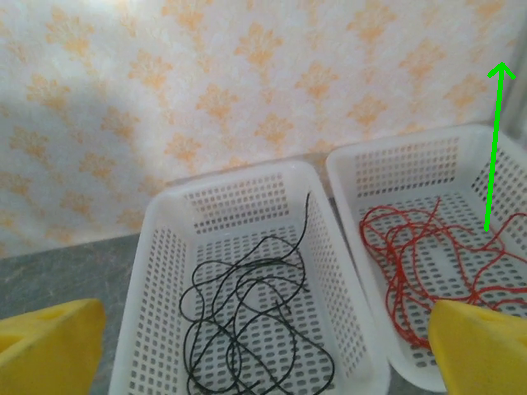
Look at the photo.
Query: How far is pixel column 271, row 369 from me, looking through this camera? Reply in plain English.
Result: I'd say 15.4 inches.
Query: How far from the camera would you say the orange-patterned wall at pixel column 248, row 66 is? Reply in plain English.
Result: Somewhere near 16.6 inches.
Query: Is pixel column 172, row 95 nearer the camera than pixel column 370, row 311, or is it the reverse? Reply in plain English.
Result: Pretty sure it's pixel column 370, row 311.
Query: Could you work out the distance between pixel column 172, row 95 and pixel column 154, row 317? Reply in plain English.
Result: I'd say 11.5 inches.
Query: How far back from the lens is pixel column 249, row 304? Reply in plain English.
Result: It's about 18.0 inches away.
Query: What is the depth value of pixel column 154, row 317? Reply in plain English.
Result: About 15.6 inches.
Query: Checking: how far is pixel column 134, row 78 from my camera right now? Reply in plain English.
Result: About 16.5 inches.
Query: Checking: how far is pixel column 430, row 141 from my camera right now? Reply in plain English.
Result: Roughly 19.8 inches.
